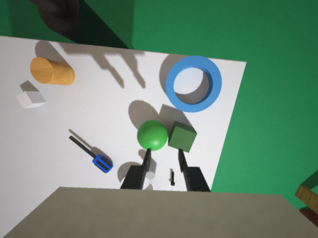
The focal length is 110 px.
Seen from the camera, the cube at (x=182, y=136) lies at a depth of 23 cm.
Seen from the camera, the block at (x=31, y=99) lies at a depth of 26 cm.
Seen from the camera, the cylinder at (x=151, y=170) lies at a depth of 26 cm.
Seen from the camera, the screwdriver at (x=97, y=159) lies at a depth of 29 cm.
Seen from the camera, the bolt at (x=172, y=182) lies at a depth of 30 cm.
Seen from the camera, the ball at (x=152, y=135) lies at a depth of 22 cm.
